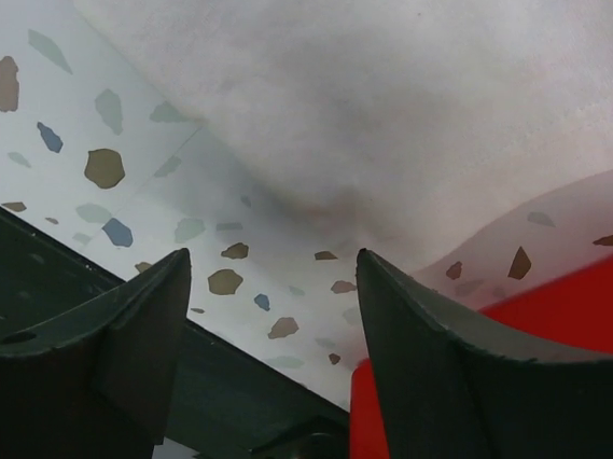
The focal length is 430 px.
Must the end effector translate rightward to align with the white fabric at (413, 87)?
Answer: yes
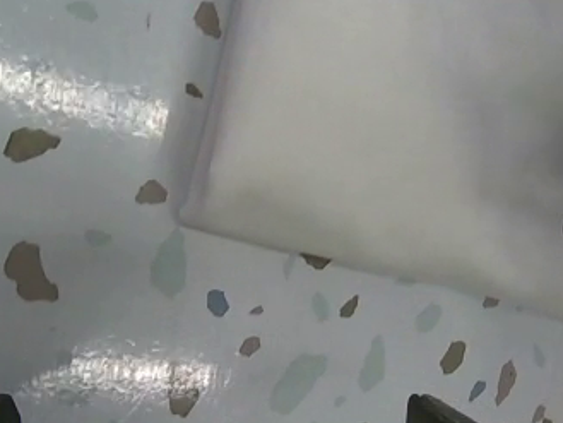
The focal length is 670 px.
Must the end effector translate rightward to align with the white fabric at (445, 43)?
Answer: yes
